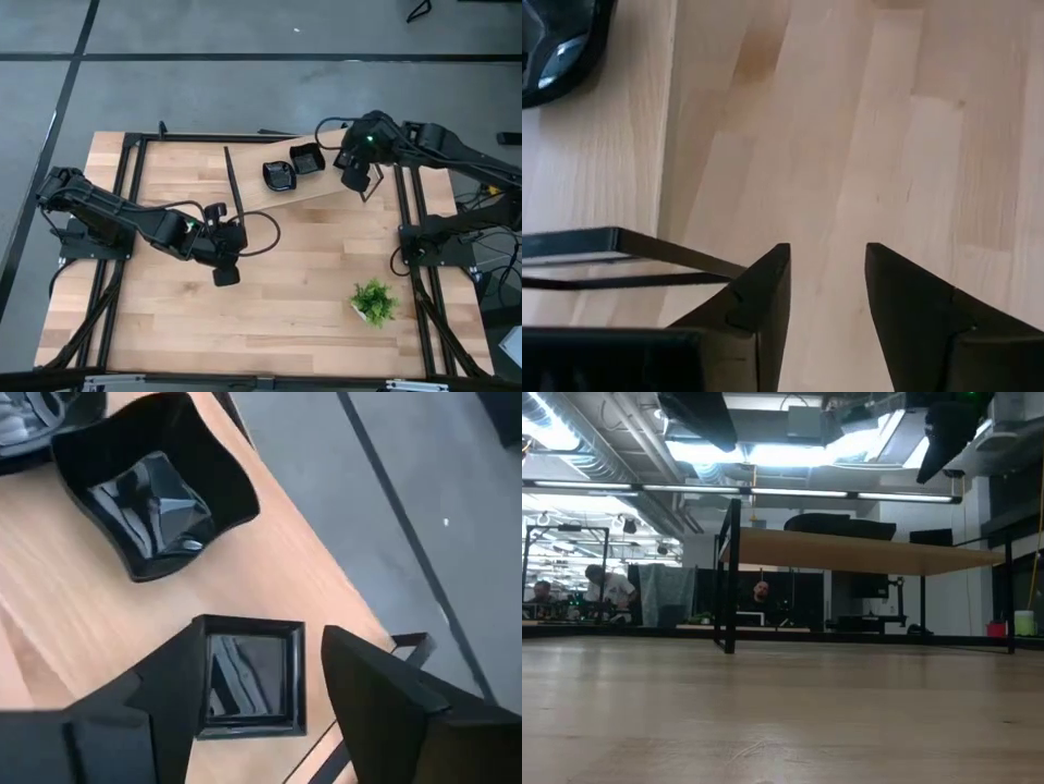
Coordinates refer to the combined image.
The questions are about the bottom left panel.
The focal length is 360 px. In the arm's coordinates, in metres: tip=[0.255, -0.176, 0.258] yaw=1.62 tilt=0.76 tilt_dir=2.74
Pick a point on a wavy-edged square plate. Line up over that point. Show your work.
Wavy-edged square plate: at (156, 496)
Spot straight below the gripper: (176, 671)
Offset right in the image: about -0.024 m
Offset up in the image: about 0.096 m
Image right, in the arm's axes = (cos(yaw), sin(yaw)) = (cos(1.62), sin(1.62)) = (-0.049, 0.999)
Image up, in the arm's axes = (-sin(yaw), cos(yaw)) = (-0.999, -0.049)
Move = offset right * image right + offset up * image up = -0.024 * (-0.049, 0.999) + 0.096 * (-0.999, -0.049) = (-0.095, -0.029) m
New position = tip + move = (0.255, -0.176) + (-0.095, -0.029) = (0.160, -0.205) m
Length of the move = sqrt((-0.095)^2 + (-0.029)^2) = 0.099 m
Lined up already (within 0.02 m)? 0.099 >= 0.02, so no
